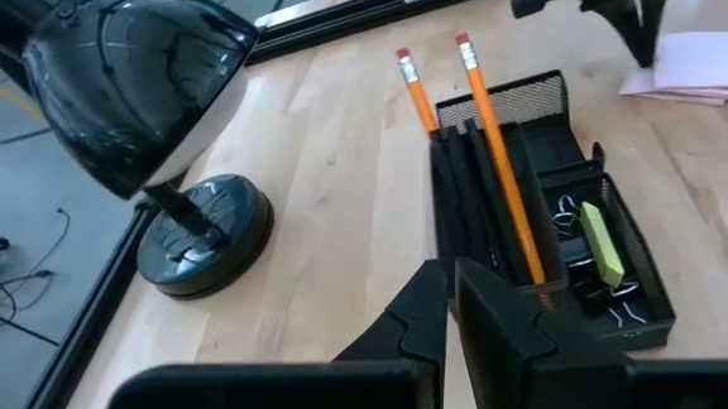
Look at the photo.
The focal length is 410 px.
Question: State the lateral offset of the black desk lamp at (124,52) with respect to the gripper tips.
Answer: Estimate: 15.4 centimeters left.

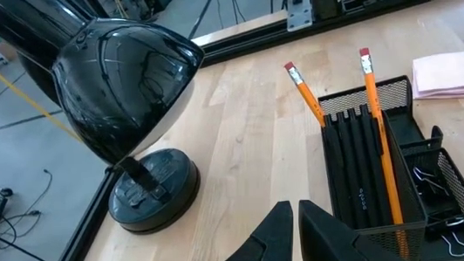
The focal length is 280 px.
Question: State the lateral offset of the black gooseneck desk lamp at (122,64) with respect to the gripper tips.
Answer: Estimate: 11.7 centimeters left.

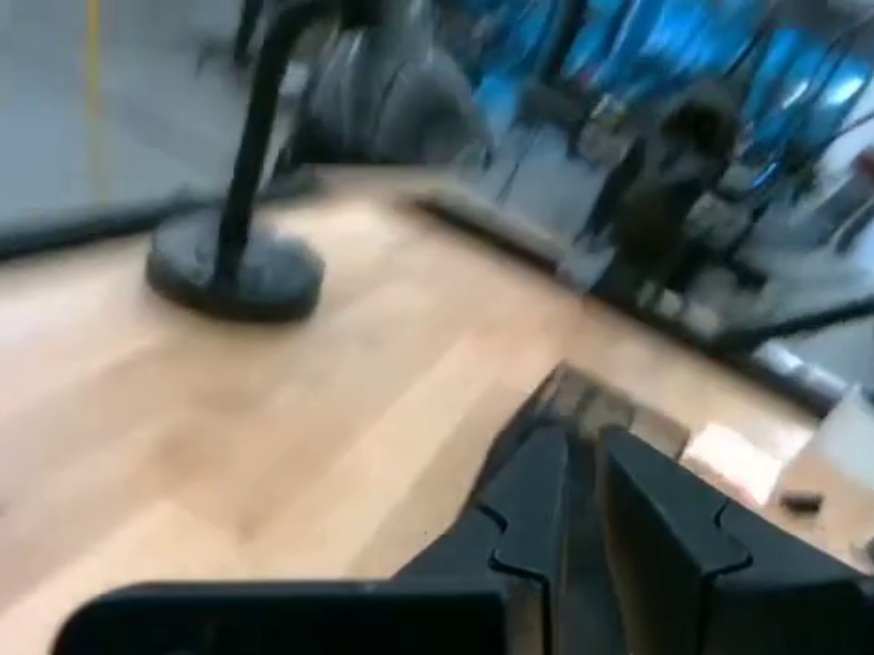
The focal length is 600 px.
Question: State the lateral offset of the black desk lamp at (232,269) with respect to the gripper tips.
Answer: Estimate: 22.5 centimeters left.

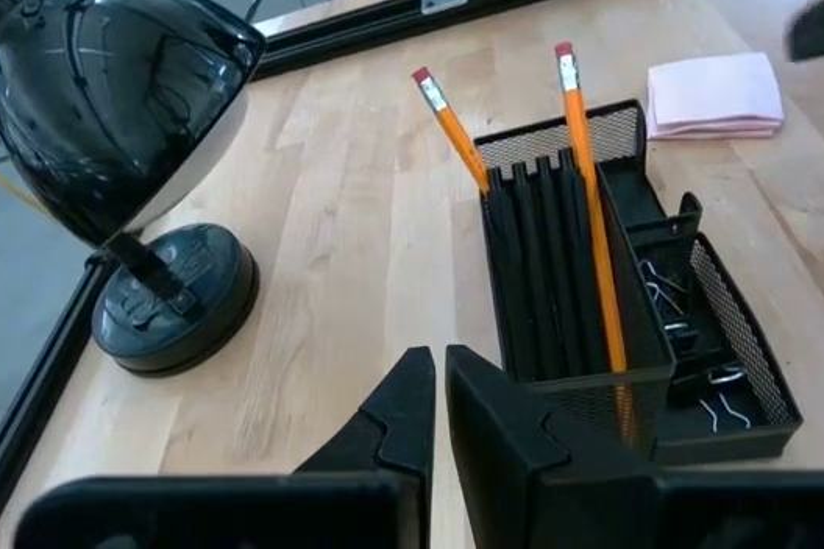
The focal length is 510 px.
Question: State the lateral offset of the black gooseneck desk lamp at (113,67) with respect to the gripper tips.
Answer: Estimate: 12.0 centimeters left.

